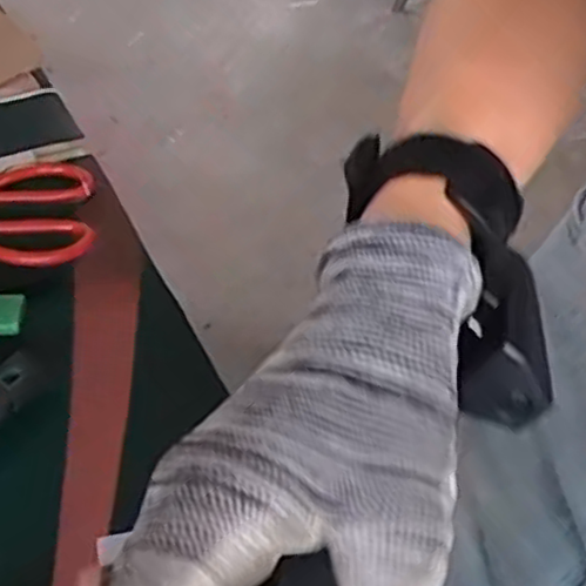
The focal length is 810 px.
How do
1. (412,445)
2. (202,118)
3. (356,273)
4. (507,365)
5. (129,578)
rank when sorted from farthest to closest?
(202,118) > (507,365) > (356,273) > (412,445) > (129,578)

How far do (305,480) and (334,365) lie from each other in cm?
3.2

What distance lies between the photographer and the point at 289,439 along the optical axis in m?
0.199

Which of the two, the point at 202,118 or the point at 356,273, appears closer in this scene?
the point at 356,273

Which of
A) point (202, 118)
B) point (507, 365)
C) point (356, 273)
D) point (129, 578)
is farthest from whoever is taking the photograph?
point (202, 118)

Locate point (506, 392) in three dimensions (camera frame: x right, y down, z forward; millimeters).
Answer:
(71, 33, 275)

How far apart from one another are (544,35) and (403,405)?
17.4 cm

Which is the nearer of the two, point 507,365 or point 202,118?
point 507,365

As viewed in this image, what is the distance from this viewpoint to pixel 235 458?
196 mm

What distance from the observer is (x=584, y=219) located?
0.386 meters

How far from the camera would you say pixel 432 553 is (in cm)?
19.4

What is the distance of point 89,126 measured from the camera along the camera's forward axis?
1.696 m

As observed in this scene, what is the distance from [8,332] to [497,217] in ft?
1.026

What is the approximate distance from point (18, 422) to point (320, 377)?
0.918ft

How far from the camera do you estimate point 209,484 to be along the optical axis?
192 mm

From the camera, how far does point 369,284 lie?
0.756 feet

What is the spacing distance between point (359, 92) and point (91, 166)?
1508 mm

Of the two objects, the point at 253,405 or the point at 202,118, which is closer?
the point at 253,405

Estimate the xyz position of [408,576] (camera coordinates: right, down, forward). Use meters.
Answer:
(0.026, 0.065, 0.191)

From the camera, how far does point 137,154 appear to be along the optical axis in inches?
70.01

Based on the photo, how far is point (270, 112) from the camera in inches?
72.50

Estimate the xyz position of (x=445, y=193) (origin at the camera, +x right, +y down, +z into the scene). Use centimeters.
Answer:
(4.7, -3.1, 25.3)
